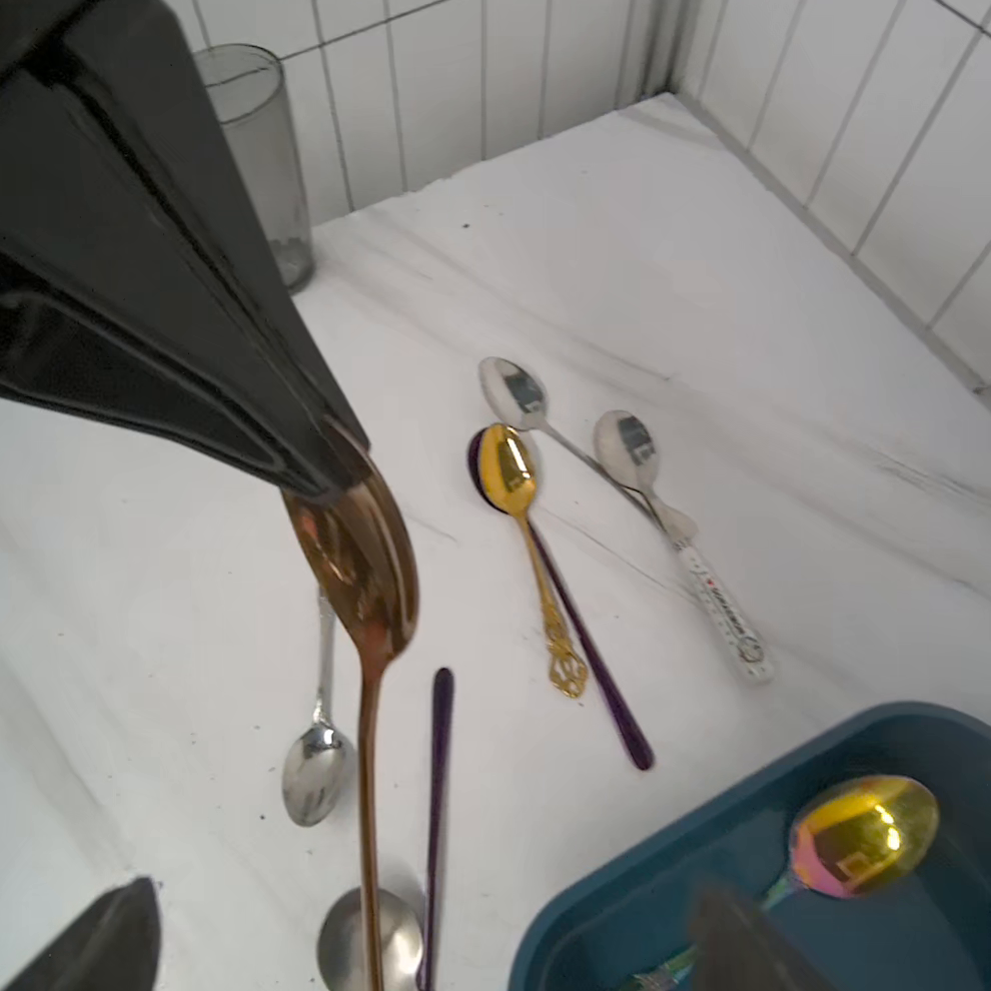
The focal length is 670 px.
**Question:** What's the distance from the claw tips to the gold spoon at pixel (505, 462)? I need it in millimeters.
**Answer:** 344

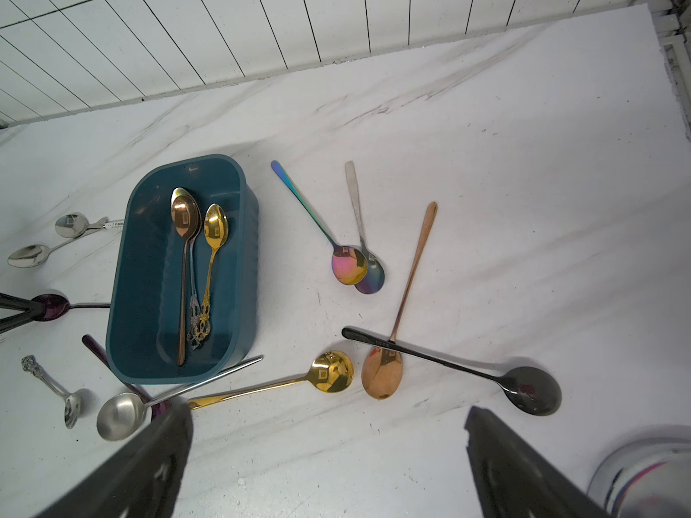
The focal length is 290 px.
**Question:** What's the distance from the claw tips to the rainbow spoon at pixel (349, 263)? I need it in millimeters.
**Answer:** 228

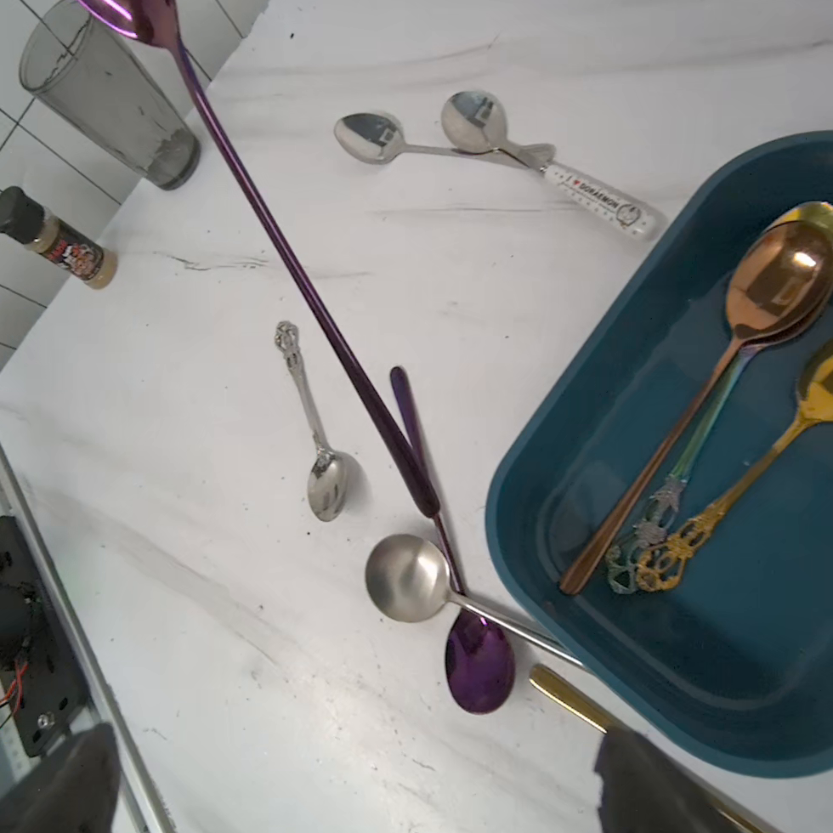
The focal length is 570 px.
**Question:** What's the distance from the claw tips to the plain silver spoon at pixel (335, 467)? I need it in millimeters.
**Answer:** 297

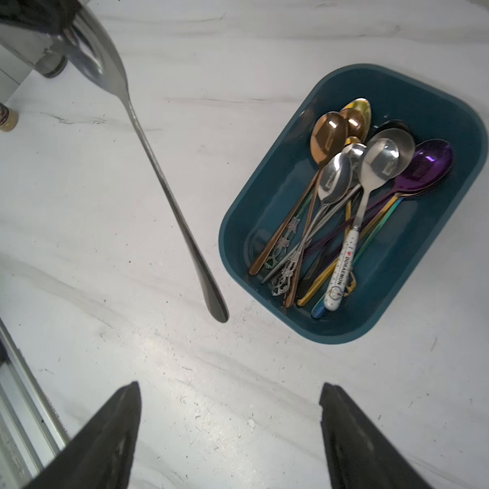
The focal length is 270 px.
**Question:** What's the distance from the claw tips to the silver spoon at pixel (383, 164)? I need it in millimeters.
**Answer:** 278

